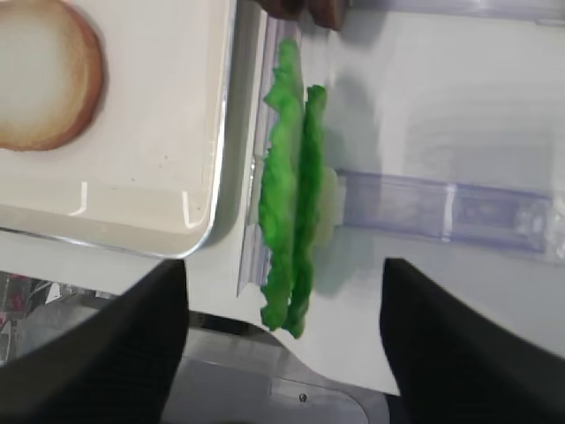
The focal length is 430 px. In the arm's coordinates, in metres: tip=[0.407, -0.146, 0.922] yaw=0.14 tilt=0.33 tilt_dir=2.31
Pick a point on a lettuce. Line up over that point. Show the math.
Lettuce: pixel (291, 190)
Where the gripper would land: (297, 263)
Offset right in the picture ~ -0.001 m
Offset up in the picture ~ 0.025 m
Picture right, in the arm's axes = (cos(yaw), sin(yaw)) = (cos(0.14), sin(0.14)) = (0.990, 0.140)
Picture up, in the arm's axes = (-sin(yaw), cos(yaw)) = (-0.140, 0.990)
Move = offset right * picture right + offset up * picture up = -0.001 * (0.990, 0.140) + 0.025 * (-0.140, 0.990) = (-0.004, 0.025) m
Target = tip + move = (0.407, -0.146) + (-0.004, 0.025) = (0.403, -0.121) m
Distance to move = sqrt((-0.004)**2 + 0.025**2) = 0.025 m
Lined up already (within 0.02 m)? 0.025 >= 0.02, so no
